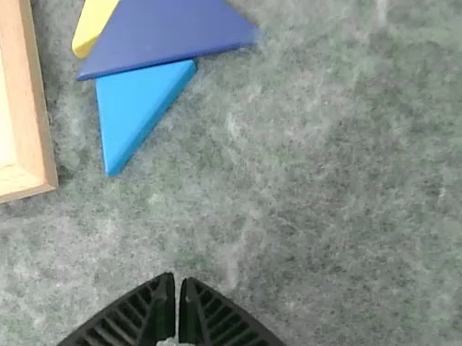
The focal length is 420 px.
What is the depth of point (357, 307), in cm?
13.2
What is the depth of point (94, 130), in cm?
15.0
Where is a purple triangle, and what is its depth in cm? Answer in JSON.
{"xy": [167, 33], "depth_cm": 14.4}
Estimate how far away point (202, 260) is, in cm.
14.0
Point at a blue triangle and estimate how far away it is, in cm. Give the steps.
Position in the image: (135, 106)
Endpoints: (98, 77), (157, 122)
Size in the image = √((157 − 98)² + (122 − 77)²) = 74 px
Real size ≈ 2.6 cm
Distance = focal length × real size / size in the image = 420 × 2.6 / 74 = 14.8 cm
